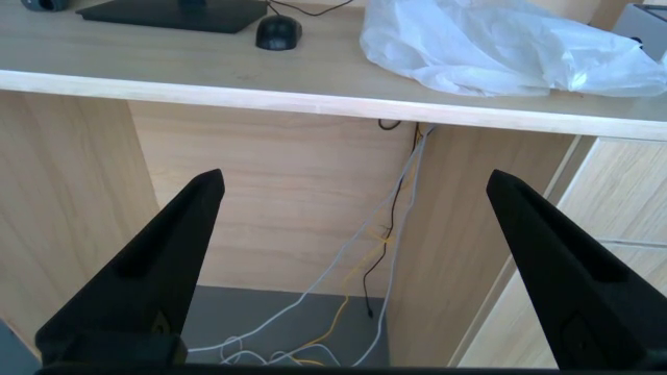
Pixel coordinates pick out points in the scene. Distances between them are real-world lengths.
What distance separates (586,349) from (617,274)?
20 mm

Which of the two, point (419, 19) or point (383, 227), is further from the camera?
point (383, 227)

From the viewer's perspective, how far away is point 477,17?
0.301 m

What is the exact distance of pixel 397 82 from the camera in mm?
341

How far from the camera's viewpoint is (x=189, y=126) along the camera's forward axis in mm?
859

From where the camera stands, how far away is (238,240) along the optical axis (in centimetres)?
109.6

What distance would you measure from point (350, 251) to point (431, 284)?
0.380 metres

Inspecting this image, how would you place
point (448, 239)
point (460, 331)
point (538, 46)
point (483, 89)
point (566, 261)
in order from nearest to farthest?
point (566, 261)
point (538, 46)
point (483, 89)
point (460, 331)
point (448, 239)

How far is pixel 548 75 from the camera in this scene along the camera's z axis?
263mm

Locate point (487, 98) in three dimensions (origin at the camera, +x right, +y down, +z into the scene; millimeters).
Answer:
(154, -94, 323)

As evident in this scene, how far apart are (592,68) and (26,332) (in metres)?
0.918

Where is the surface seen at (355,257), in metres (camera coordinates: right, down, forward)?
(0.091, 0.203, 1.098)

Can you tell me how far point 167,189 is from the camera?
98.6 cm

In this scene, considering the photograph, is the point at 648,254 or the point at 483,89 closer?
the point at 483,89

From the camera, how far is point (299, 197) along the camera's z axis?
0.971m

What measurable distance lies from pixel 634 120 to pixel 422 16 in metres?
0.219

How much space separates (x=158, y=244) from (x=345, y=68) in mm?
324

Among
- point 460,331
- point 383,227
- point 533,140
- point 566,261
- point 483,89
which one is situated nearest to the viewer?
point 566,261

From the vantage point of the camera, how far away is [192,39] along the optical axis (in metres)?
0.436

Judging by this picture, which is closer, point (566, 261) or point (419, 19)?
point (566, 261)

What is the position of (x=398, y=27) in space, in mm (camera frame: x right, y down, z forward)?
(72, -171, 341)

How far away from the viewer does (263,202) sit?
994 mm

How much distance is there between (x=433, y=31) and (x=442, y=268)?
1.582 ft
